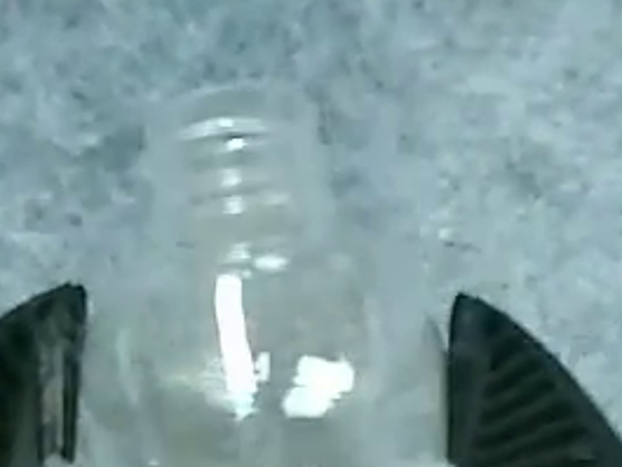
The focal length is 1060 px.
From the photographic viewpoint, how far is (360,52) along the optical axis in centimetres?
12.4

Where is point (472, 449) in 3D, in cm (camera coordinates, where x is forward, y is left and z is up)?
(10.3, -1.5, -2.0)

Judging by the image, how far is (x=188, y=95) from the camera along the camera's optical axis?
0.12 m

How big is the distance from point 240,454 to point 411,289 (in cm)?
3.2

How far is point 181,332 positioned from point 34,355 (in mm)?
27

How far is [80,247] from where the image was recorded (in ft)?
0.44

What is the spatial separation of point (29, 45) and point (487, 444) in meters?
0.07

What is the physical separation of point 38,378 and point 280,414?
0.04m

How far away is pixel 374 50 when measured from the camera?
12.4 centimetres

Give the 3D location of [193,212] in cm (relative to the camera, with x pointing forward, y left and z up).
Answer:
(12.8, 1.4, 0.3)

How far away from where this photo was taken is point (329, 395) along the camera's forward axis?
13.9cm

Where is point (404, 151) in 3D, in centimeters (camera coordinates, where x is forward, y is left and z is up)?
(13.0, -1.1, 1.0)

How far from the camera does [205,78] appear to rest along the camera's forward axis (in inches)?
4.88

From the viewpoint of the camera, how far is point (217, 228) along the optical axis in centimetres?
12.8

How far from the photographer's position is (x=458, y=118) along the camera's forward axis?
0.13 meters

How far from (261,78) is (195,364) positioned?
3.8cm

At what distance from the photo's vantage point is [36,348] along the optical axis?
111 mm
